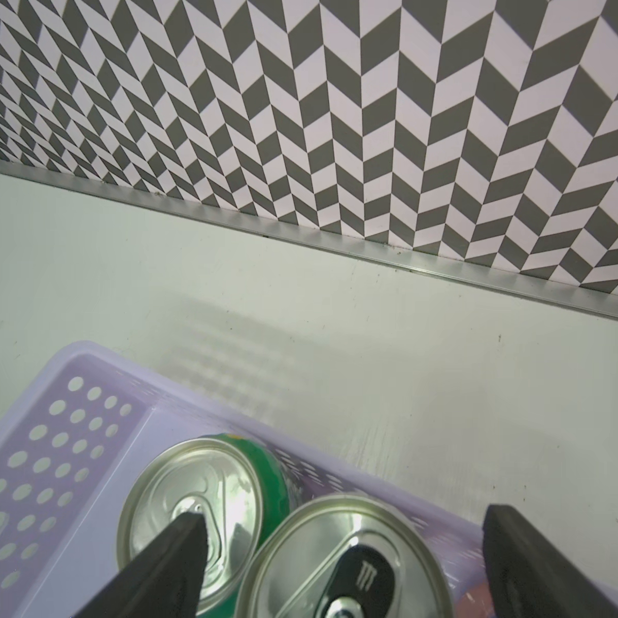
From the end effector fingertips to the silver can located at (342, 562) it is 0.9 cm.
